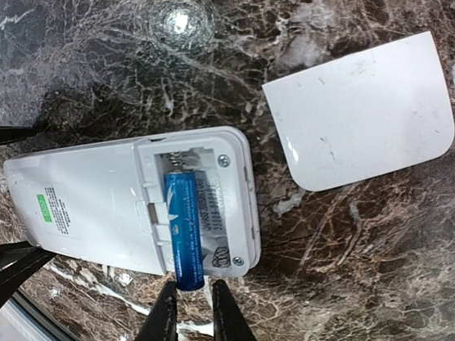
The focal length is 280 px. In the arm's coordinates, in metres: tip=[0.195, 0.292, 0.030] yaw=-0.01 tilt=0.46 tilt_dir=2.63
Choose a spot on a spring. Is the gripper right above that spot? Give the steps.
Spring: at (222, 254)
Where the gripper would land: (213, 262)
Offset right in the picture ≈ 0.007 m
Offset up in the picture ≈ 0.013 m
Picture right, in the arm's axes = (cos(yaw), sin(yaw)) = (cos(-0.01), sin(-0.01)) = (1.000, -0.010)
Picture up, in the arm's axes = (-sin(yaw), cos(yaw)) = (0.010, 1.000)
Move = offset right · picture right + offset up · picture up = 0.007 · (1.000, -0.010) + 0.013 · (0.010, 1.000) = (0.007, 0.013) m
Target = tip + move = (0.195, 0.292) + (0.007, 0.013) = (0.202, 0.305) m
Length of the move = √(0.007² + 0.013²) = 0.015 m
Lined up (within 0.02 m)? 0.015 < 0.02, so yes
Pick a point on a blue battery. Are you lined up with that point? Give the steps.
Blue battery: at (180, 181)
Where the gripper would land: (213, 262)
Offset right in the picture ≈ -0.006 m
Offset up in the picture ≈ 0.041 m
Picture right, in the arm's axes = (cos(yaw), sin(yaw)) = (cos(-0.01), sin(-0.01)) = (1.000, -0.010)
Picture up, in the arm's axes = (-sin(yaw), cos(yaw)) = (0.010, 1.000)
Move = offset right · picture right + offset up · picture up = -0.006 · (1.000, -0.010) + 0.041 · (0.010, 1.000) = (-0.006, 0.041) m
Target = tip + move = (0.195, 0.292) + (-0.006, 0.041) = (0.189, 0.333) m
Length of the move = √((-0.006)² + 0.041²) = 0.041 m
Lined up (within 0.02 m)? 0.041 ≥ 0.02, so no
